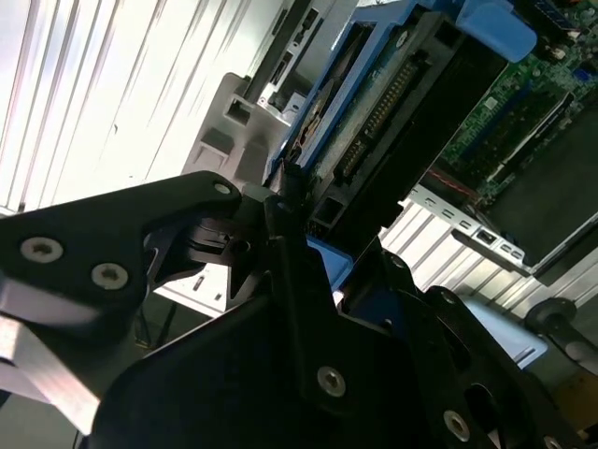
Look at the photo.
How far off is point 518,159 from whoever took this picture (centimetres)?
47.5

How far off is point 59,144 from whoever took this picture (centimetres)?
48.8

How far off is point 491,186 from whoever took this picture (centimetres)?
49.5

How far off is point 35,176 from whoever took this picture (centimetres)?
51.0

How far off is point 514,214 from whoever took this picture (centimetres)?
45.5

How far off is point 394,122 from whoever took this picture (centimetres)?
11.3

